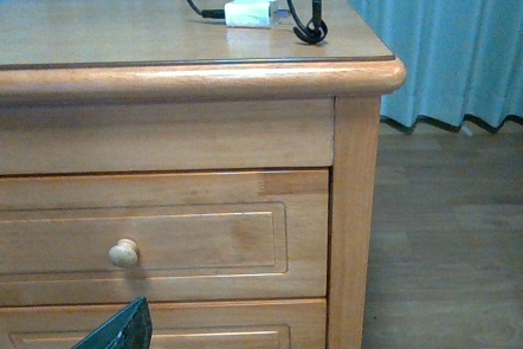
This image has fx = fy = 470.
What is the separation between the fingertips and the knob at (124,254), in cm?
35.0 cm
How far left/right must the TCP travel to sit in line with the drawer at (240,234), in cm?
6.0 cm to the left
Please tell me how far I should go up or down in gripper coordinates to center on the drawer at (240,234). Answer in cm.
16.9 cm down
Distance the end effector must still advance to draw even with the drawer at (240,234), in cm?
28.1 cm
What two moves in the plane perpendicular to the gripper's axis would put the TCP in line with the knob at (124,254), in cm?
16.0 cm to the left, 17.5 cm down
